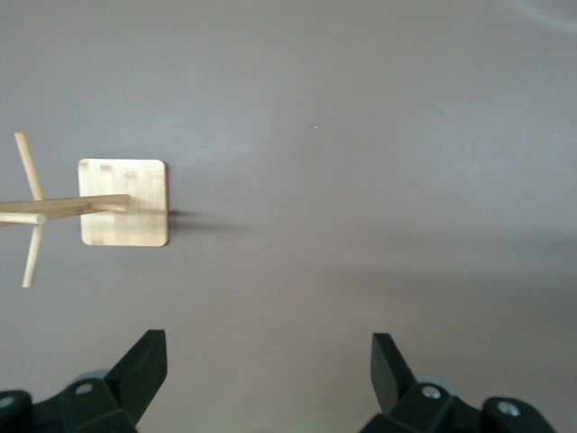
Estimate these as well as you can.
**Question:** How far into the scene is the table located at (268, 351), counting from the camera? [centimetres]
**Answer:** 67.9

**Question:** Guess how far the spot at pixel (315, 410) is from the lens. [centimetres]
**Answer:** 69.0

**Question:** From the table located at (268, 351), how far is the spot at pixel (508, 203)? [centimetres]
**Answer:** 53.1

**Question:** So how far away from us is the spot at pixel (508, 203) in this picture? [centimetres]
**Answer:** 64.0

